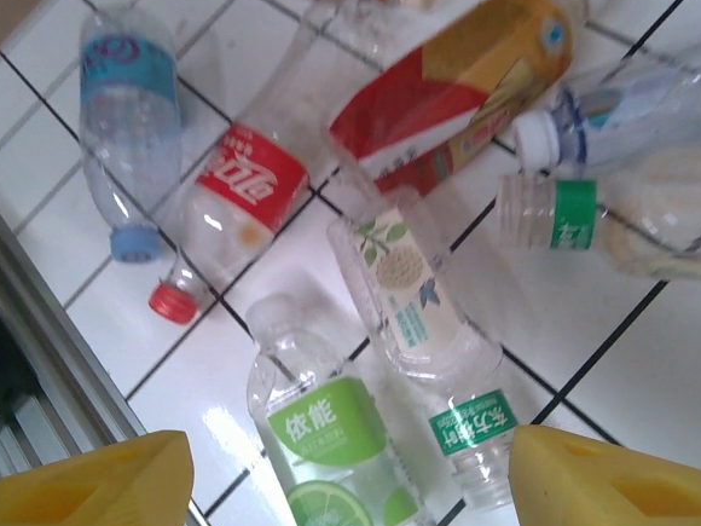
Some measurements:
| the surface at 689,382 to the green-labelled bottle at 334,448 dist (mm) | 182 |
| the surface at 556,377 to the surface at 63,10 dist (mm) | 566 |
| the surface at 560,15 to the surface at 480,156 dist (mm) | 87 |
| the surface at 624,200 to the surface at 206,38 dist (mm) | 354 |
| farther item, the green-labelled bottle at 334,448 vs the surface at 560,15 | surface at 560,15 |
| the surface at 624,200 z-depth (mm) | 245 |
| estimated depth of the surface at 206,38 (mm) | 415 |
| camera distance the surface at 480,156 minus the surface at 556,377 (mm) | 52 |
